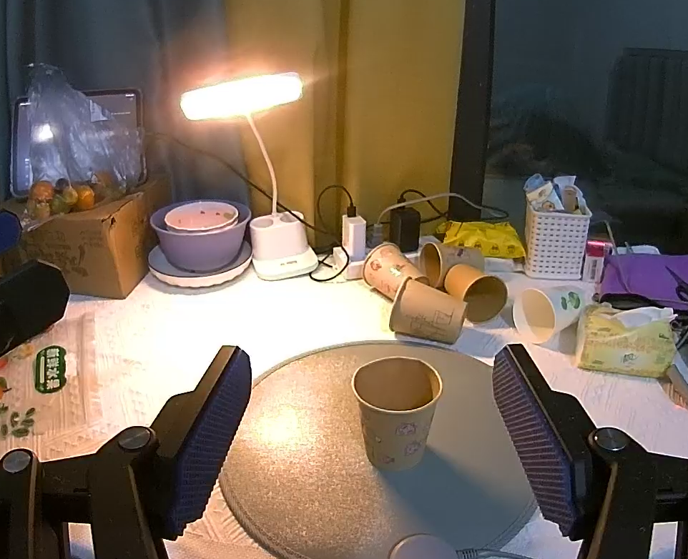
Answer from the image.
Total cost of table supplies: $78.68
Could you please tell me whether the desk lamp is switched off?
No, it's lit.

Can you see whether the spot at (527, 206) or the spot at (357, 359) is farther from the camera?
spot at (527, 206)

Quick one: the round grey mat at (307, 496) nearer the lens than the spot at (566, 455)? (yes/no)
no

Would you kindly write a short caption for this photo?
Paper cup between robot grippers on a lamplit table

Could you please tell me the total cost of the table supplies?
The total cost of the table supplies is $78.68.

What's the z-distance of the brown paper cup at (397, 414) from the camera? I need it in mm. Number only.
321

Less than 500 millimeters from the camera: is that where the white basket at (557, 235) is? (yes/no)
no

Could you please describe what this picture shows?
Two dark gripper arms reach toward a patterned paper cup on a round grey mat, with more cups, stacked bowls, a lit lamp, a cardboard box and a white basket on the table behind.

